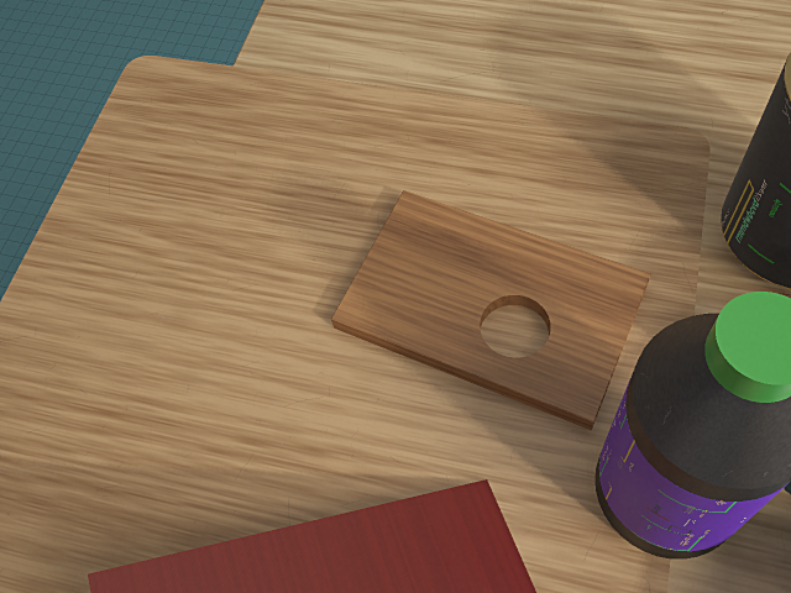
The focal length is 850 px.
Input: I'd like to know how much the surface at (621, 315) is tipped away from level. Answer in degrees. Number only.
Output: 0
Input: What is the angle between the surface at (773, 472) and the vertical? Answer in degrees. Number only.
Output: 32
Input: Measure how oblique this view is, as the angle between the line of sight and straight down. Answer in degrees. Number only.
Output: 30
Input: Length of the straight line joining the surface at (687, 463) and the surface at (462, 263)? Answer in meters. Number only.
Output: 0.178
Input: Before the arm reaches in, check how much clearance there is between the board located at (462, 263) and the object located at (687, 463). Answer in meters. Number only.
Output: 0.009
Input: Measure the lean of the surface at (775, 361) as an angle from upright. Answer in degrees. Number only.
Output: 90
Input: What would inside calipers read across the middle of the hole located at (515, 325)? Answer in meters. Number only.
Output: 0.033
